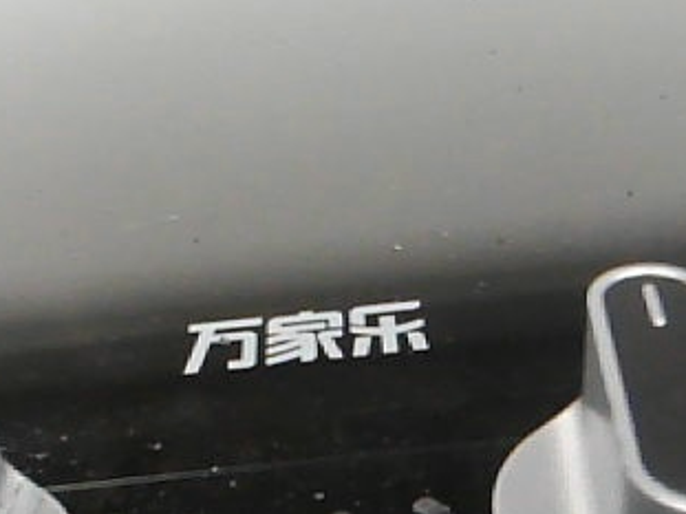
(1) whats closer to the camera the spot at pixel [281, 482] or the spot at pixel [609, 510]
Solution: The spot at pixel [609, 510].
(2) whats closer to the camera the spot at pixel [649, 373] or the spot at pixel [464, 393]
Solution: The spot at pixel [649, 373].
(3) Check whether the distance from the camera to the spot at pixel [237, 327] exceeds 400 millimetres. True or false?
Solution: False.
